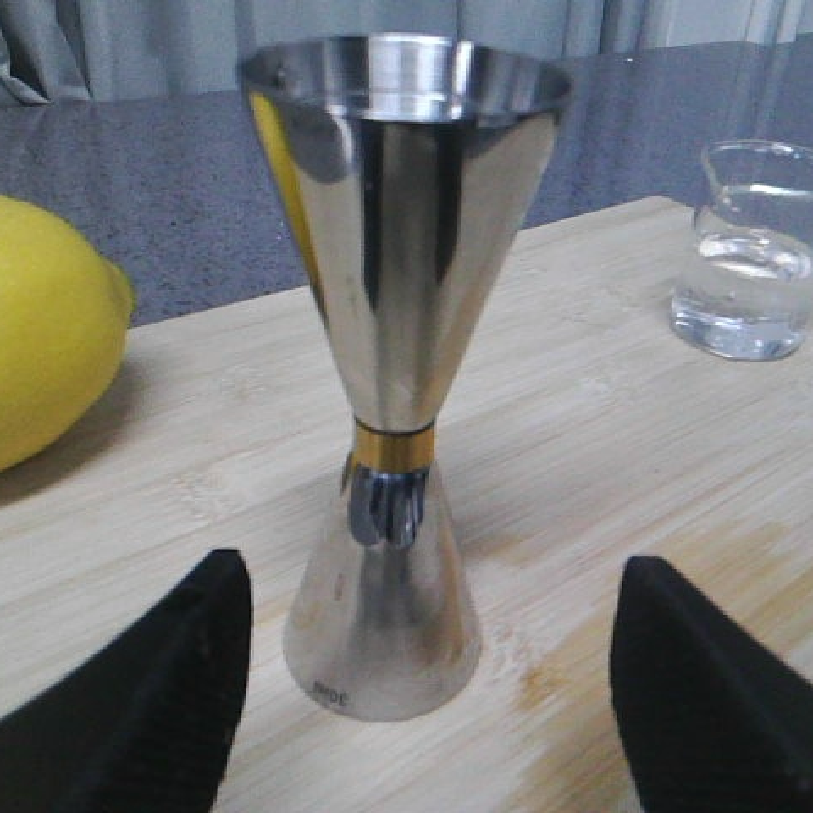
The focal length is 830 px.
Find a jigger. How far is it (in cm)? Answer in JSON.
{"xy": [397, 390], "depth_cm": 13.2}
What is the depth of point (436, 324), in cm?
12.3
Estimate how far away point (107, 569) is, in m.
0.186
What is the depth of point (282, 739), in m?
0.155
